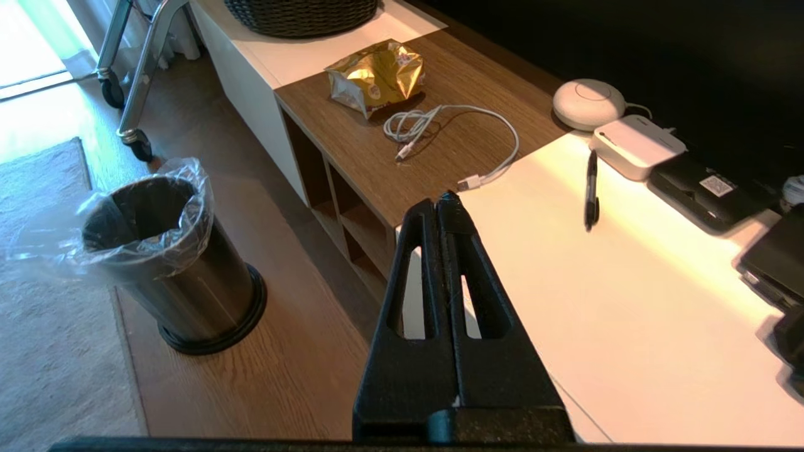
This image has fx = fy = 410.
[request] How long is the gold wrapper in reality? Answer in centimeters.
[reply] 15 cm
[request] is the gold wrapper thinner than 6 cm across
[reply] No
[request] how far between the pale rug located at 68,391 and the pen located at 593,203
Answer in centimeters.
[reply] 99 cm
